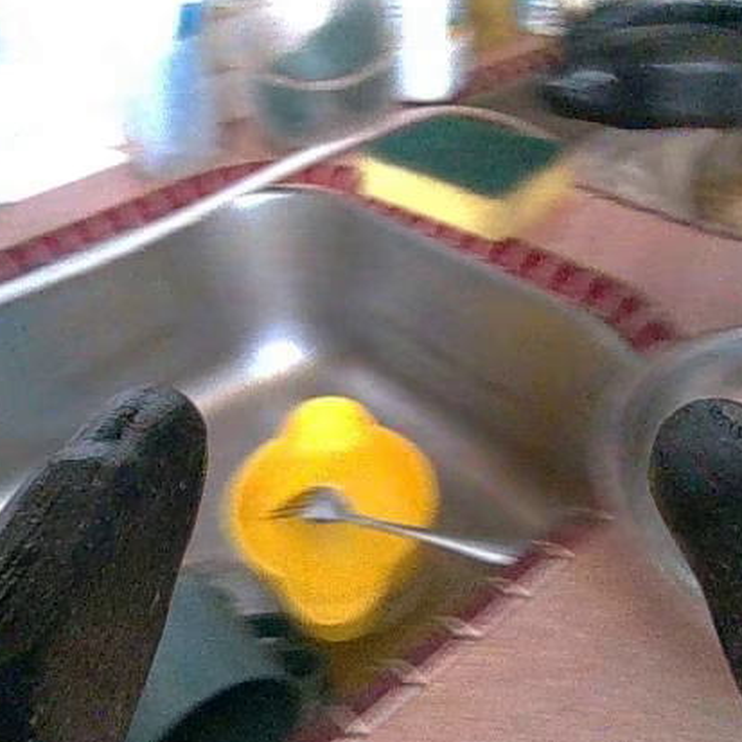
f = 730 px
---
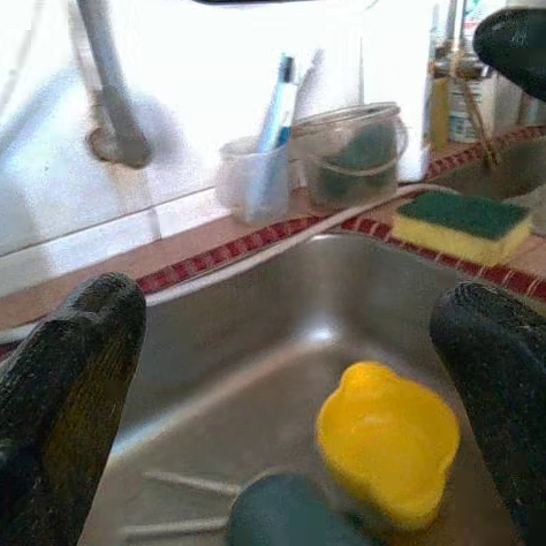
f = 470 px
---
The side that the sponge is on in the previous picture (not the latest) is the right.
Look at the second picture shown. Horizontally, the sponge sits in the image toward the right.
